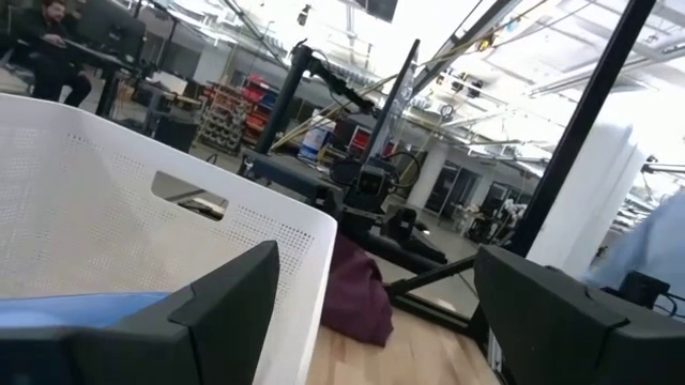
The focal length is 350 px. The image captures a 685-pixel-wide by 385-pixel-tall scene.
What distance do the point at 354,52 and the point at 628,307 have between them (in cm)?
436.0

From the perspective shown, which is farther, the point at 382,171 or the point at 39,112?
the point at 382,171

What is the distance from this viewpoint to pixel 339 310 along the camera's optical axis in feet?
1.654

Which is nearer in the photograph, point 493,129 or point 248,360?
point 248,360

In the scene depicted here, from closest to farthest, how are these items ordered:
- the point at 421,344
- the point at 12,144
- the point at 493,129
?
the point at 12,144 → the point at 421,344 → the point at 493,129

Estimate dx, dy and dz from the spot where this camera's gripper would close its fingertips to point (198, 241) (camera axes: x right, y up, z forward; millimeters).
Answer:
(-146, -22, 209)

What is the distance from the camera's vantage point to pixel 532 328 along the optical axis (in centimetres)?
7.8

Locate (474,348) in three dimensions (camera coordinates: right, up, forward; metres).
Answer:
(0.218, -0.256, 0.581)

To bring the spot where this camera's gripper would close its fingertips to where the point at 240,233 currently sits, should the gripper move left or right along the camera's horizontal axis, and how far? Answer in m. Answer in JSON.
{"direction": "left", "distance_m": 0.105}

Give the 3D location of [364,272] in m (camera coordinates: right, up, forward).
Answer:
(0.031, -0.125, 0.572)

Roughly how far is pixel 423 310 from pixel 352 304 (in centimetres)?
15.3

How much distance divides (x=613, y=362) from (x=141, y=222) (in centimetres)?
35.8

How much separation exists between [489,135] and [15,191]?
4.209 meters

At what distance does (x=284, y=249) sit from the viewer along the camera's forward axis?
303 millimetres

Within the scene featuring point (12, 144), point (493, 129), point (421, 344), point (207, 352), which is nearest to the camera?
point (207, 352)

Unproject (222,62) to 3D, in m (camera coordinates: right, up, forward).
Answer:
(-1.457, 1.581, 4.071)

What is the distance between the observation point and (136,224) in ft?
1.068

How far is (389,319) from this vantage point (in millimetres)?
526

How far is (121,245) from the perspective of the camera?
0.327 meters

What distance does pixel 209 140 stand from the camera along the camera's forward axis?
3.757 meters

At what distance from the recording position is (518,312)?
0.083 m

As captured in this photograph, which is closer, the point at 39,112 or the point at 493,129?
the point at 39,112

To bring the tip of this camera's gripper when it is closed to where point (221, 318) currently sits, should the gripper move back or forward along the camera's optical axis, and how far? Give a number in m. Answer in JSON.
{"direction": "back", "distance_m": 0.042}

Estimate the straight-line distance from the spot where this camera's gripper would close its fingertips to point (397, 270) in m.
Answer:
0.632

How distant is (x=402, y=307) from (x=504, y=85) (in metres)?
3.908

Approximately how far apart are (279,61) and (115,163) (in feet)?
13.843

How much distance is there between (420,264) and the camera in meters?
0.737
